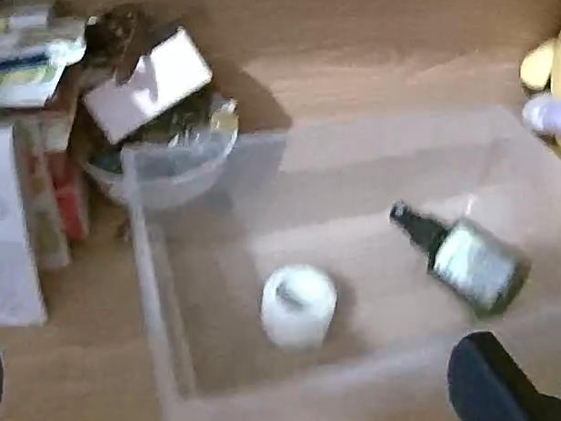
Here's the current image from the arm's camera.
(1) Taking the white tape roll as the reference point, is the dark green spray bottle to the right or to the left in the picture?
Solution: Right
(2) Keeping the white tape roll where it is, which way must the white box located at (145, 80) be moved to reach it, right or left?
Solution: Right
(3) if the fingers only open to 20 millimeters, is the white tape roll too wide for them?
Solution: Yes
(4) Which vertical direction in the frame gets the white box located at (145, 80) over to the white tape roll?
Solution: Down
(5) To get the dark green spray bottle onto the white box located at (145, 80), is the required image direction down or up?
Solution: Up
